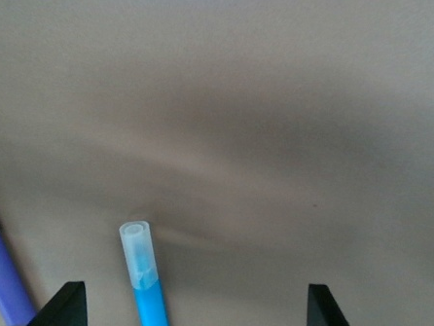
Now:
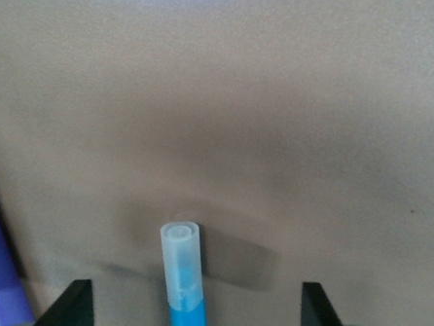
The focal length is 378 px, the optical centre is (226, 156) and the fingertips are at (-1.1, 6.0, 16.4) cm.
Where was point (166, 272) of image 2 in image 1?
[127, 260]
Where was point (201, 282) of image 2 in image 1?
[155, 265]
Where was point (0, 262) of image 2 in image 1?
[1, 261]
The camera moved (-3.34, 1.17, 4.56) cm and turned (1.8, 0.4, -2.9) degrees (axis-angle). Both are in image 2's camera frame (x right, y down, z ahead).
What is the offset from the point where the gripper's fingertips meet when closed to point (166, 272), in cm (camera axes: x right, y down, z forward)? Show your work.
Match in image 1: (127, 260)
Lens distortion: small
Corrected for the turn = (127, 260) rotated by (-1.8, -0.4, 2.9) degrees = (118, 268)
Parallax in x = 118 - 166 = -48 px
Pixels from centre = 118 - 226 = -108 px
Depth = (focal length * move right - pixels from centre * move ahead) / parallax = (378 * (-3.34) - (-108) * 4.56) / (-48) = (-1262.52 - (-492.48)) / (-48) = -770.04 / (-48) = 16.0 cm
Right of the camera = (x - centre x) * depth / focal length = (166 - 226) * 16.0 / 378 = -2.5 cm
Down from the camera = (y - centre y) * depth / focal length = (272 - 156) * 16.0 / 378 = 4.9 cm
From the fingertips = (right, down, depth) - fingertips = (-2.5, 4.9, 16.0) - (-1.1, 6.0, 16.4) = (-1.4, -1.1, -0.4) cm
Would closing now pinch that exact spot? maybe
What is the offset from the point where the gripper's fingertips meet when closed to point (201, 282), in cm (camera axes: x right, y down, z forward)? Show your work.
Match in image 1: (155, 265)
Lens distortion: small
Corrected for the turn = (155, 265) rotated by (-1.8, -0.4, 2.9) degrees = (146, 274)
Parallax in x = 146 - 201 = -55 px
Pixels from centre = 146 - 226 = -80 px
Depth = (focal length * move right - pixels from centre * move ahead) / parallax = (378 * (-3.34) - (-80) * 4.56) / (-55) = (-1262.52 - (-364.8)) / (-55) = -897.72 / (-55) = 16.3 cm
Right of the camera = (x - centre x) * depth / focal length = (201 - 226) * 16.3 / 378 = -1.1 cm
Down from the camera = (y - centre y) * depth / focal length = (282 - 156) * 16.3 / 378 = 5.4 cm
From the fingertips = (right, down, depth) - fingertips = (-1.1, 5.4, 16.3) - (-1.1, 6.0, 16.4) = (0.0, -0.6, -0.1) cm
Would closing now pinch that exact spot? yes
